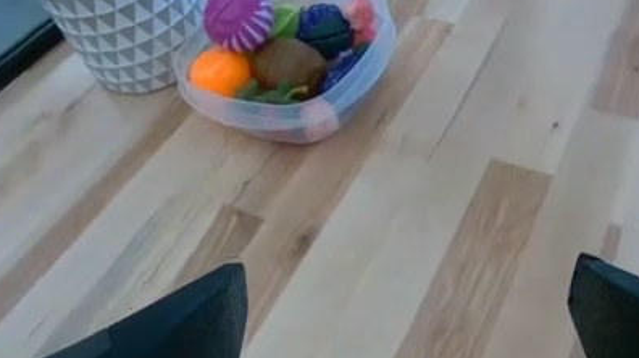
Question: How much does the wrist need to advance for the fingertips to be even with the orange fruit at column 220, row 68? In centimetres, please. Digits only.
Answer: 33.9

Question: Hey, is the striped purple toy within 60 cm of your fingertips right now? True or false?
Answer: True

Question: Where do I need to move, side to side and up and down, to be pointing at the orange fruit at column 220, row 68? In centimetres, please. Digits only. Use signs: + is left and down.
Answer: 12.3, -0.5

